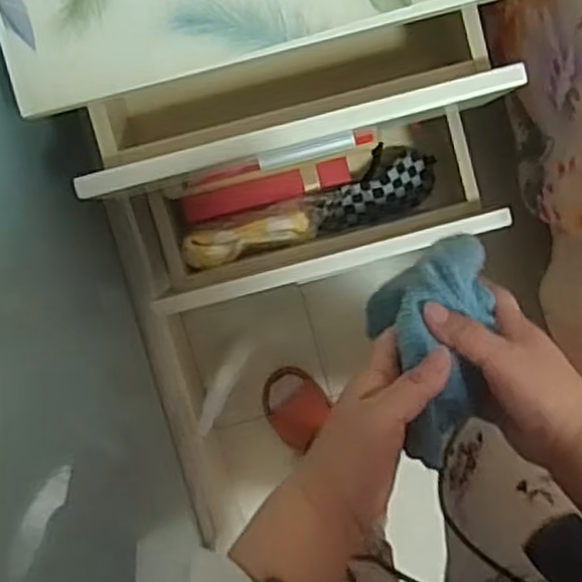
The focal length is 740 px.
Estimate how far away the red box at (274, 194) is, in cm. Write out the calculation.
Edges: (180, 211), (348, 167)
Physical size ≈ 23.1 cm
Size in the image = √((348 - 180)² + (211 - 167)²) = 174 px
Depth = focal length · physical size / size in the image = 740 · 23.1 / 174 = 98.2 cm
